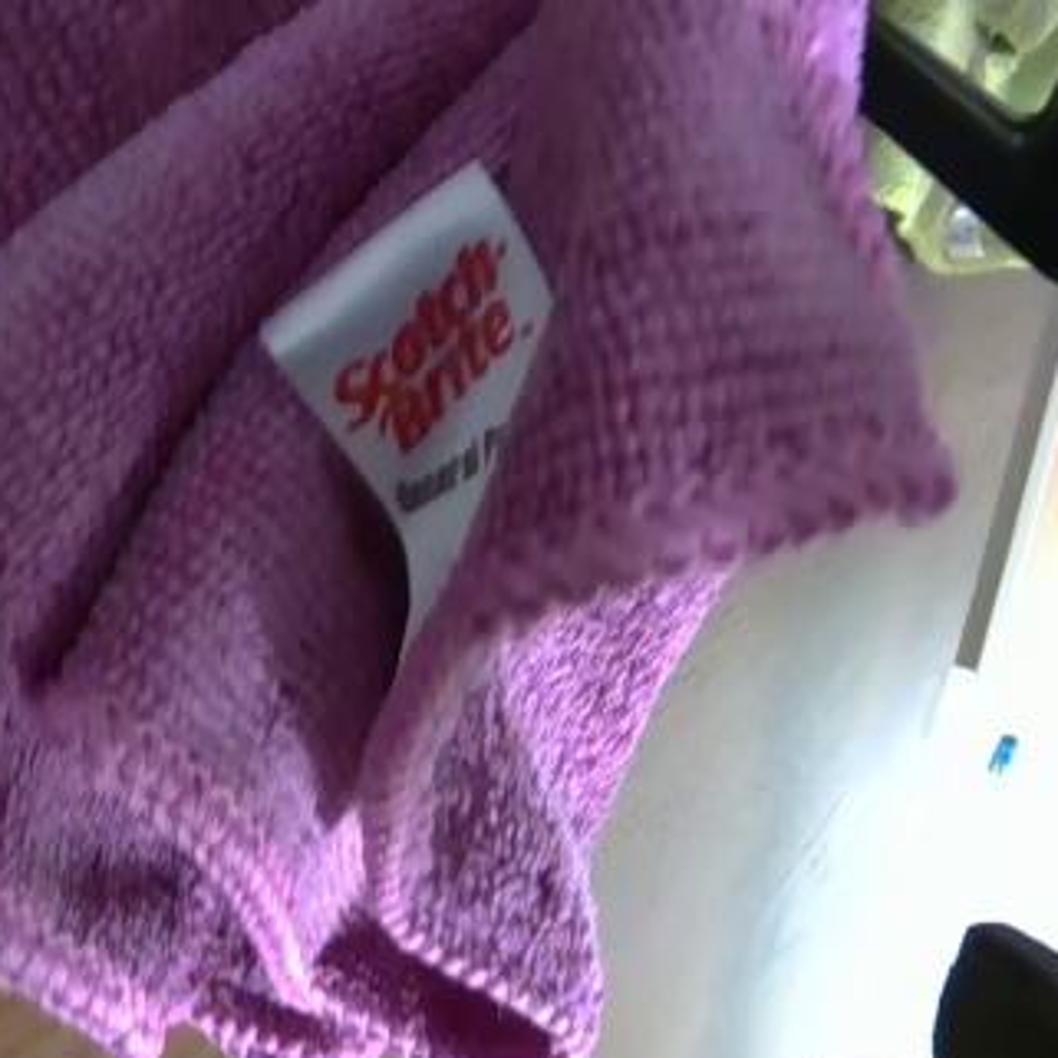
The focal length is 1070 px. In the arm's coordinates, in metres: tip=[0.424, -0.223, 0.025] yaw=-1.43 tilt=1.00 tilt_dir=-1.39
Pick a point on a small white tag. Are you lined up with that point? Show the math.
Small white tag: pixel (407, 341)
Spot straight below the gripper: (141, 831)
Offset right in the picture ~ 0.009 m
Offset up in the picture ~ 0.053 m
Picture right, in the arm's axes = (cos(yaw), sin(yaw)) = (cos(-1.43), sin(-1.43)) = (0.140, -0.990)
Picture up, in the arm's axes = (-sin(yaw), cos(yaw)) = (0.990, 0.140)
Move = offset right * picture right + offset up * picture up = 0.009 * (0.140, -0.990) + 0.053 * (0.990, 0.140) = (0.054, -0.001) m
New position = tip + move = (0.424, -0.223) + (0.054, -0.001) = (0.478, -0.224) m
Distance to move = sqrt(0.054**2 + (-0.001)**2) = 0.054 m
Lined up (within 0.02 m)? 0.054 >= 0.02, so no
